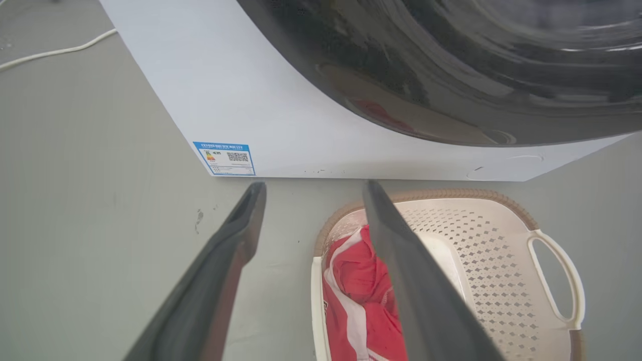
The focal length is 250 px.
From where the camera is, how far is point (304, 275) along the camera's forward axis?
0.400 metres

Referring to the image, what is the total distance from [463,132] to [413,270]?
0.224 m

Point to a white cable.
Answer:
(55, 53)

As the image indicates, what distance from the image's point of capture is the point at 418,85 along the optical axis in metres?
0.197

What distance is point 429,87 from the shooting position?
199 mm

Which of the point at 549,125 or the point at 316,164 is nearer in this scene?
the point at 549,125

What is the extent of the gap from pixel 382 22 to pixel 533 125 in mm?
191

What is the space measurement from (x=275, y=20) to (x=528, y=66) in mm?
201

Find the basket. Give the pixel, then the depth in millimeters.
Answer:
(481, 240), 383 millimeters

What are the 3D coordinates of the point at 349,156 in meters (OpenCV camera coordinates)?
(0.044, -0.025, 0.367)

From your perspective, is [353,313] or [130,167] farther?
[130,167]

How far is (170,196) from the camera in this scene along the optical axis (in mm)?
444

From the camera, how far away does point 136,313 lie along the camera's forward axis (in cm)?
36.3

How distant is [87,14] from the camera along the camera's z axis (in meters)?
0.619

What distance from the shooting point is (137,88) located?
1.760 feet

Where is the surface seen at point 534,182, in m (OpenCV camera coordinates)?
(0.481, 0.022, 0.534)

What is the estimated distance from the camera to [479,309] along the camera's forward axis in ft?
1.255

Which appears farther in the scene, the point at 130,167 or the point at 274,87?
the point at 130,167

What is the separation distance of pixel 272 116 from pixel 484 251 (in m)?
0.382
